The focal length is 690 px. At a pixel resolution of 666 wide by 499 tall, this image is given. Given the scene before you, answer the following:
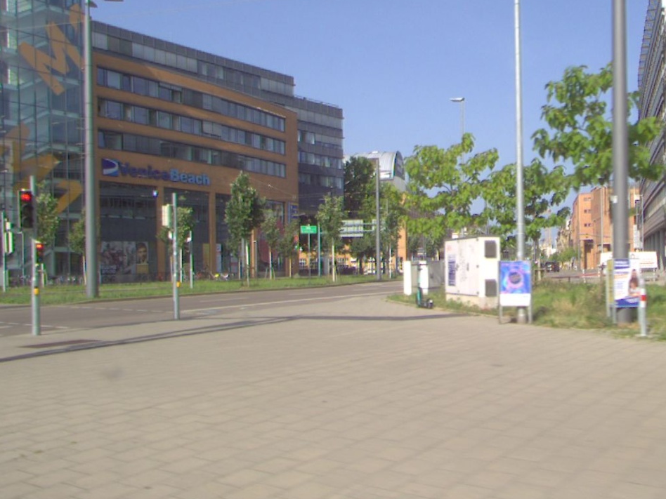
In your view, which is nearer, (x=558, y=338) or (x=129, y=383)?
(x=129, y=383)

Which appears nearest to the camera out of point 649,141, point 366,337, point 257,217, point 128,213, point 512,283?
point 366,337

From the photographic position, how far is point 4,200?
71573 millimetres

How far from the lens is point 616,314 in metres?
12.1

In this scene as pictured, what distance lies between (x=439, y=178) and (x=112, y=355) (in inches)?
582

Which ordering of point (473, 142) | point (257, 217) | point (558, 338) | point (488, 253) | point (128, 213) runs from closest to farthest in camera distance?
point (558, 338) → point (488, 253) → point (473, 142) → point (257, 217) → point (128, 213)

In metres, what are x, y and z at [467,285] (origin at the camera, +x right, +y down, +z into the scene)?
(3.58, 0.93, 18.01)

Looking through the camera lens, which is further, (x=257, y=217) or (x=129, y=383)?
(x=257, y=217)

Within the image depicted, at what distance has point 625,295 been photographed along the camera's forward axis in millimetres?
12163

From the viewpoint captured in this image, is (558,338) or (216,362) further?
(558,338)

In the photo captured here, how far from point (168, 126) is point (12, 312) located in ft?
208

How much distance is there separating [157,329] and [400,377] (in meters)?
9.19

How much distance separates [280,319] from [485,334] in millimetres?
6388

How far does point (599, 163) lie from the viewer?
47.4ft

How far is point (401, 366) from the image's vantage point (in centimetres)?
867

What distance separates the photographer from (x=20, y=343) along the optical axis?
46.8ft

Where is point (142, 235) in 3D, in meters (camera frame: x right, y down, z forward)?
(-20.51, -1.42, 81.90)

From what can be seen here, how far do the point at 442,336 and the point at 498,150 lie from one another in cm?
1396

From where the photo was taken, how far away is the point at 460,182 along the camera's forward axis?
24498 millimetres

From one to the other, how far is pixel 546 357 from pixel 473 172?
55.8 feet

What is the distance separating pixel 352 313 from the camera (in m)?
18.4

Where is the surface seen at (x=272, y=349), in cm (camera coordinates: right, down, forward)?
(-90, 152, 1122)

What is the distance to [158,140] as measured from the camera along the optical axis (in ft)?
273
